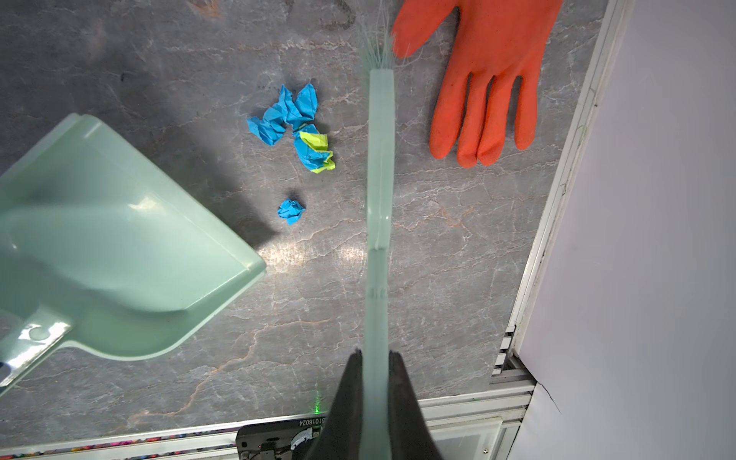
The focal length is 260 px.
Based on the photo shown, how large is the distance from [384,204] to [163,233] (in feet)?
0.68

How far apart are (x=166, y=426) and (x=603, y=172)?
22.64 inches

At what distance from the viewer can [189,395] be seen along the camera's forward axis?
0.29m

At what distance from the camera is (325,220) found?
0.24m

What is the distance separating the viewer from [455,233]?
10.61 inches

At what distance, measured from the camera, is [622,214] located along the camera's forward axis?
0.27 m

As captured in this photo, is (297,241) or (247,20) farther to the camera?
(297,241)

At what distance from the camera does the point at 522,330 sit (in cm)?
40.5

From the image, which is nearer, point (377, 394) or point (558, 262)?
point (377, 394)

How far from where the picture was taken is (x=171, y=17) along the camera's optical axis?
6.84 inches

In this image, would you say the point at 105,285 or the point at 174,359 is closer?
the point at 105,285

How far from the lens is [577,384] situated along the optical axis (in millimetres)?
331

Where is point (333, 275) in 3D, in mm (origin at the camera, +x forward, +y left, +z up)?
(265, 40, -52)

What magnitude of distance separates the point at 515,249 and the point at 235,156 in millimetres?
293

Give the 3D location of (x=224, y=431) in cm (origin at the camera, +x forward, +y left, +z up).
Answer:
(32.8, 18.8, -24.9)

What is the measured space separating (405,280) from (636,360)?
0.25 meters

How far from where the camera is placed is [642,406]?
268 mm

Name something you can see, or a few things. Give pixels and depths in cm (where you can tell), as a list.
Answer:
- orange glove [489,79]: 20.0 cm
- dustpan [119,247]: 20.3 cm
- mint brush [381,199]
- aluminium frame rail [557,199]: 28.9 cm
